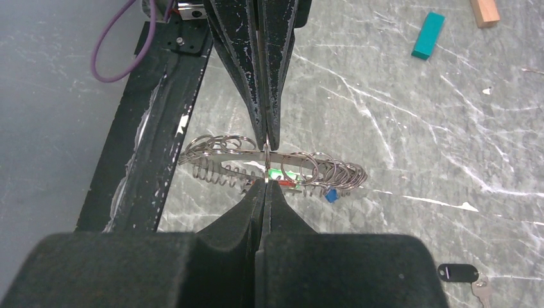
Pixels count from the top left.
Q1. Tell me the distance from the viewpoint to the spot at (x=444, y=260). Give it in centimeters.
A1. 36.5 cm or so.

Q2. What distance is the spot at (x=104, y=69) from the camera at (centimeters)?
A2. That's 46.1 cm.

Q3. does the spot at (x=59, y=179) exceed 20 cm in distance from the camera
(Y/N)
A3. Y.

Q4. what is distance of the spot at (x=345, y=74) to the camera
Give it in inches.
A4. Approximately 17.1 in.

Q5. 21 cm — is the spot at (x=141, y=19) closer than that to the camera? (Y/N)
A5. N.

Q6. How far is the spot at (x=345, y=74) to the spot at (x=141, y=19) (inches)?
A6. About 14.2 in, straight-line.

